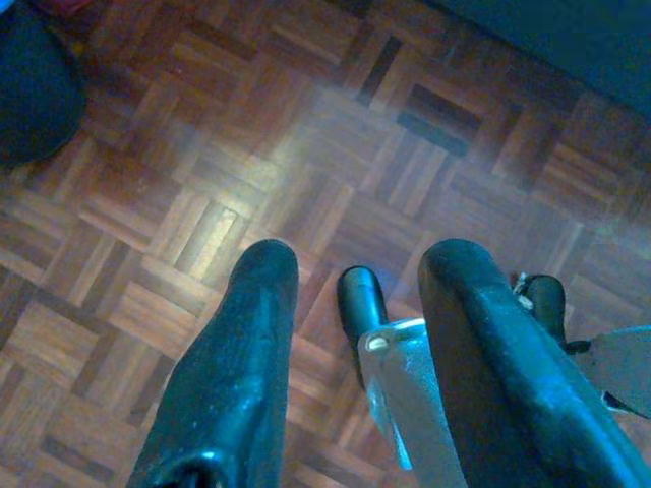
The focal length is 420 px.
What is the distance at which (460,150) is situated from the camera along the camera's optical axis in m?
0.657

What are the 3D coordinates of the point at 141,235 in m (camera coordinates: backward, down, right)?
(-0.644, -0.013, -0.294)

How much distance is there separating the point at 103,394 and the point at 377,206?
1.732 ft

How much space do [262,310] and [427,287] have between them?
4.6 centimetres

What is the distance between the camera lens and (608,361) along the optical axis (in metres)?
0.416

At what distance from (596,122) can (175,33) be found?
0.702 meters

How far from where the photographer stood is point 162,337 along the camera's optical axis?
2.107 feet

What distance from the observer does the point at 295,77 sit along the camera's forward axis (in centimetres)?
65.2

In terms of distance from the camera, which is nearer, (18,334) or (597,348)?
(597,348)

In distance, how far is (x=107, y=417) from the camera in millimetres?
639

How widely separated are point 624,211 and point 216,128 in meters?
0.680

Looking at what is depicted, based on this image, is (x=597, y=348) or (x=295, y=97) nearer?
(x=597, y=348)

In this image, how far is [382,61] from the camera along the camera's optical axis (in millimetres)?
656

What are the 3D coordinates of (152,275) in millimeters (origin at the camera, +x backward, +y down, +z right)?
(-643, 50, -278)

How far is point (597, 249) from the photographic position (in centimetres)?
66.3

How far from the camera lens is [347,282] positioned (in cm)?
62.5

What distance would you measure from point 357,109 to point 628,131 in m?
0.449

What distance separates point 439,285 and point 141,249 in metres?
0.642

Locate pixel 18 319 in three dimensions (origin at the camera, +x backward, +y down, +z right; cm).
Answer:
(-64.3, 12.2, -49.0)

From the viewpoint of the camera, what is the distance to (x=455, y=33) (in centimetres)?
65.9
